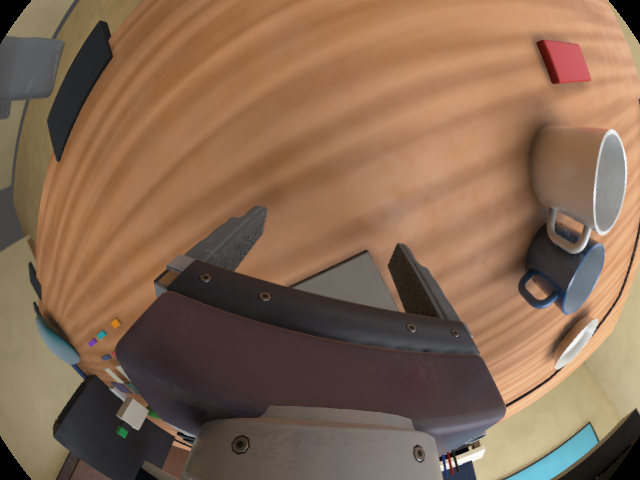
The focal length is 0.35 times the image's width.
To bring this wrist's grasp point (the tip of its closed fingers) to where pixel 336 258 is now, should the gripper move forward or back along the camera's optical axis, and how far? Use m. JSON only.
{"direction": "forward", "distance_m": 0.051}

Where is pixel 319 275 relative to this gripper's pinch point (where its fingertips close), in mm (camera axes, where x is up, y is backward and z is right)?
(-39, -51, -9)

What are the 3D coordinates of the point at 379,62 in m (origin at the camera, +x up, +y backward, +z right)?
(0.162, -0.157, 0.054)

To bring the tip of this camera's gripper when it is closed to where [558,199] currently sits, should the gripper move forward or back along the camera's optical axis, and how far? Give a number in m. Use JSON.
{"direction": "back", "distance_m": 0.044}

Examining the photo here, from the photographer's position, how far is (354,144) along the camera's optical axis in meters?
0.19

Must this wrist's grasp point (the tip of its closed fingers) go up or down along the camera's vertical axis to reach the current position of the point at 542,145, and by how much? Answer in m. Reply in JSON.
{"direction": "up", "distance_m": 0.103}

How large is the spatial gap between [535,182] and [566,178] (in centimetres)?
5.4

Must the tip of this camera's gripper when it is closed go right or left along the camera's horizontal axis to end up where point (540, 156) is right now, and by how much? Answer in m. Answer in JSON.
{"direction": "right", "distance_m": 0.235}

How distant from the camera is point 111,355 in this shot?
431 mm

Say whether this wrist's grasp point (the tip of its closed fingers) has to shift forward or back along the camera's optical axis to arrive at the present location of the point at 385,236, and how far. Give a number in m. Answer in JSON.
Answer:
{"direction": "forward", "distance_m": 0.038}

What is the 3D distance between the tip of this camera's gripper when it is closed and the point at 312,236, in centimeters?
4.6

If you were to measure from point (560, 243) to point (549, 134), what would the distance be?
0.12 meters

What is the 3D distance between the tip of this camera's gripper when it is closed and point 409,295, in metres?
0.08

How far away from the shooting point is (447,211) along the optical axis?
20.8 cm

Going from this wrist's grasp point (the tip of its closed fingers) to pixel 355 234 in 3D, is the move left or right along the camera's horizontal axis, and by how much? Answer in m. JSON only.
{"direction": "right", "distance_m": 0.027}

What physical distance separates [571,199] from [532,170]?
0.07m

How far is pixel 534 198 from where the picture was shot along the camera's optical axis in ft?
0.62

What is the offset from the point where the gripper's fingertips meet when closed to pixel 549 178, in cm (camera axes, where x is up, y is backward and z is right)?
(6.4, 4.0, 23.6)

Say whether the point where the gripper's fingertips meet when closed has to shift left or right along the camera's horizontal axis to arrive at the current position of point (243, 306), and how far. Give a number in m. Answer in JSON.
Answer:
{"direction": "left", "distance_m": 0.031}

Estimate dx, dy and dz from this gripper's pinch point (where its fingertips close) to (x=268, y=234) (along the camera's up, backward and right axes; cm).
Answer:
(0.4, -4.5, -6.2)
